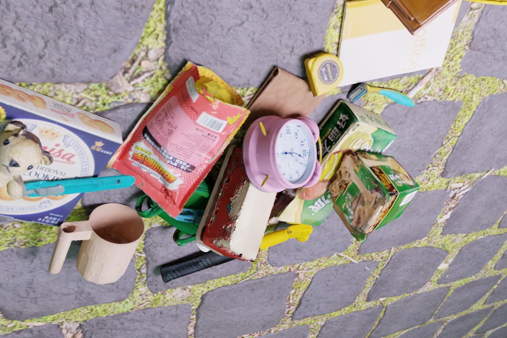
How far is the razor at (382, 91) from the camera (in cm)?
81.5
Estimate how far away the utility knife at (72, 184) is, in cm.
64.4
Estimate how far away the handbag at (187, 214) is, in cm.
78.0
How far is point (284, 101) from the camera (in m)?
0.74
